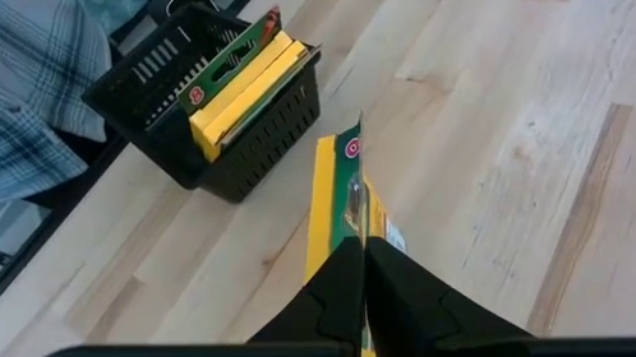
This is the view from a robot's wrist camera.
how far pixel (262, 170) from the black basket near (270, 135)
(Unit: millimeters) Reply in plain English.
Straight line: 26 mm.

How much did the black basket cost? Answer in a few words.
Can't tell from the photo

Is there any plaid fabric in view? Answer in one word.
Yes

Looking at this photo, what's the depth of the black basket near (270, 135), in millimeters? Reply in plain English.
It's about 257 mm away.

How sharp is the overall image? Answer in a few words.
Somewhat soft and blurry

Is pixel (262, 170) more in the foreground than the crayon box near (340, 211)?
nope

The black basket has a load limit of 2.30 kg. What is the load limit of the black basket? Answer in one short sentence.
The black basket's load limit is 2.30 kg.

